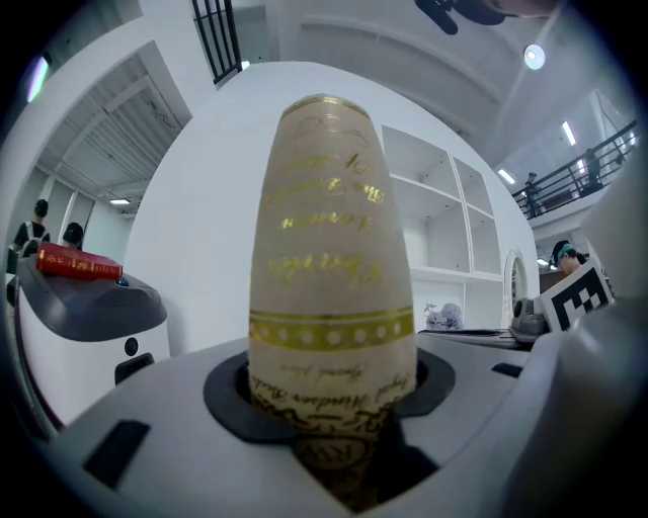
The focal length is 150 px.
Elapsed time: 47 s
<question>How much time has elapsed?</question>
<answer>47 seconds</answer>
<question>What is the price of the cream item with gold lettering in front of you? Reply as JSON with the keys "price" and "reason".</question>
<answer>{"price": null, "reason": "I can't tell the price from the photo."}</answer>
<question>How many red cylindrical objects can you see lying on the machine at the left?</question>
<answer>There is one red cylindrical object lying there.</answer>
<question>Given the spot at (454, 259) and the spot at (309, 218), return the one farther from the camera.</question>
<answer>the spot at (454, 259)</answer>
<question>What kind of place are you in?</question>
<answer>I'm in a large indoor space with white walls, built-in shelves and a railed upper level.</answer>
